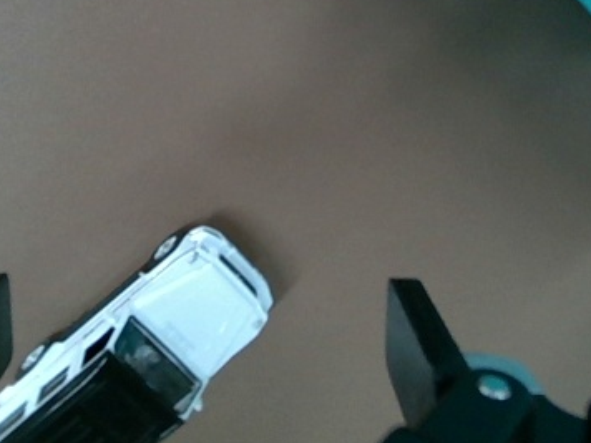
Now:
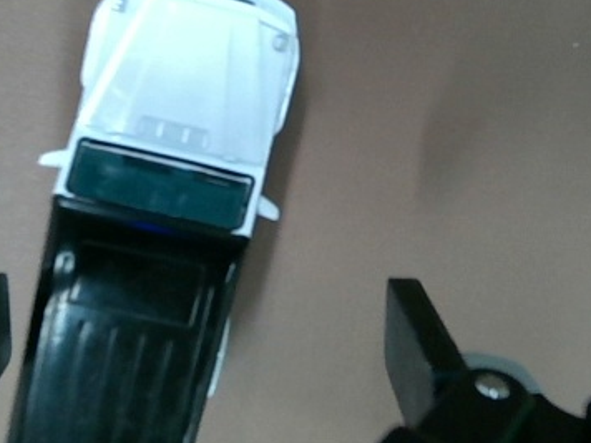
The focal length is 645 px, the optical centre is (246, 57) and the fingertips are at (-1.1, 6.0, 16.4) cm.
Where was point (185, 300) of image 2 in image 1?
[135, 435]
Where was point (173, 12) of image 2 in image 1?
[215, 279]
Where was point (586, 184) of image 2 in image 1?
out of view
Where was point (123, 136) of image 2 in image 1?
[152, 327]
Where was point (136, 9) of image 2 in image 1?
[198, 267]
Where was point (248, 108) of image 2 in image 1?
[220, 347]
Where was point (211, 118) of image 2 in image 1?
[200, 342]
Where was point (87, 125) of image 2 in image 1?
[138, 309]
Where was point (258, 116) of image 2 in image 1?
[222, 354]
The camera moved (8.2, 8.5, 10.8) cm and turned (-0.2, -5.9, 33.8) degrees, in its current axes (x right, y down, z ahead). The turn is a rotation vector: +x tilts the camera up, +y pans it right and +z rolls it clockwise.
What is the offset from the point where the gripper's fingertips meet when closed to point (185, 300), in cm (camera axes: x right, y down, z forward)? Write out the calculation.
In image 1: (135, 435)
Lens distortion: small
Without the rotation = (135, 435) rotated by (0.2, 5.9, -33.8) degrees = (427, 413)
Shift in x = 427 - 185 = 242 px
Pixels from centre = 427 - 246 = 181 px
Depth = (focal length * move right - pixels from centre * move ahead) / shift = (645 * 8.2 - 181 * 10.8) / 242 = (5289 - 1954.8) / 242 = 3334.2 / 242 = 13.8 cm
Right of the camera = (x - centre x) * depth / focal length = (185 - 246) * 13.8 / 645 = -1.3 cm
Down from the camera = (y - centre y) * depth / focal length = (300 - 57) * 13.8 / 645 = 5.2 cm
Offset = (right, down, depth) - fingertips = (-1.3, 5.2, 13.8) - (-1.1, 6.0, 16.4) = (-0.2, -0.8, -2.6) cm
Would closing now pinch that exact spot? maybe
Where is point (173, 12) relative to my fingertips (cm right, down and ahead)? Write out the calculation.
In image 1: (215, 279)
Lens distortion: small
Without the rotation = (215, 279) rotated by (0.2, 5.9, -33.8) degrees = (407, 239)
Shift in x = 407 - 173 = 234 px
Pixels from centre = 407 - 246 = 161 px
Depth = (focal length * move right - pixels from centre * move ahead) / shift = (645 * 8.2 - 161 * 10.8) / 234 = (5289 - 1738.8) / 234 = 3550.2 / 234 = 15.2 cm
Right of the camera = (x - centre x) * depth / focal length = (173 - 246) * 15.2 / 645 = -1.7 cm
Down from the camera = (y - centre y) * depth / focal length = (12 - 57) * 15.2 / 645 = -1.1 cm
Offset = (right, down, depth) - fingertips = (-1.7, -1.1, 15.2) - (-1.1, 6.0, 16.4) = (-0.6, -7.1, -1.2) cm
Would closing now pinch that exact spot? no
